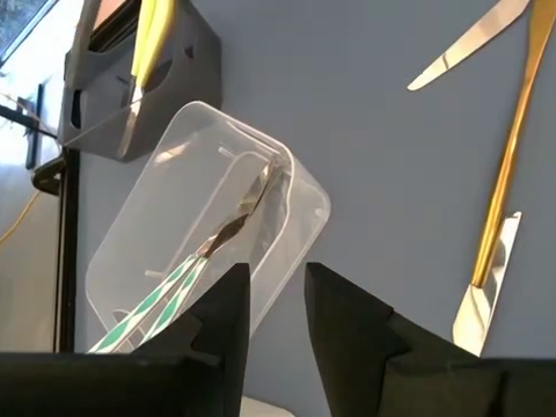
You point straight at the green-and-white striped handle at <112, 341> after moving 10.6 centimeters left and 13.0 centimeters down.
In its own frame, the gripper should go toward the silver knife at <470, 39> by 15.3 centimeters right and 8.1 centimeters up.
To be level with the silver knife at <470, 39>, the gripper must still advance 19.5 centimeters.
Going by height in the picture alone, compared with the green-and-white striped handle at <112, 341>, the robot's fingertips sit higher.
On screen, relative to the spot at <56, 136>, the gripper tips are lower.
